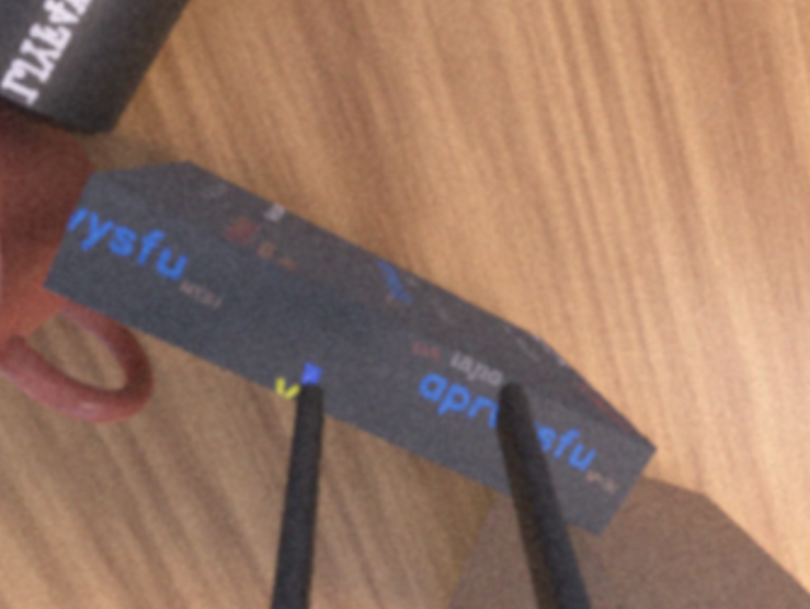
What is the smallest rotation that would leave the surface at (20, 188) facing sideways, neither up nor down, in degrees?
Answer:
1
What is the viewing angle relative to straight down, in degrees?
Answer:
17
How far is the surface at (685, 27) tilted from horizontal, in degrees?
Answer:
0
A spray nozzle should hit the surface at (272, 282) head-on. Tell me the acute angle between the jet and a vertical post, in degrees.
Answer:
1
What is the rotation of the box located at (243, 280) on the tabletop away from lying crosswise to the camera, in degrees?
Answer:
28
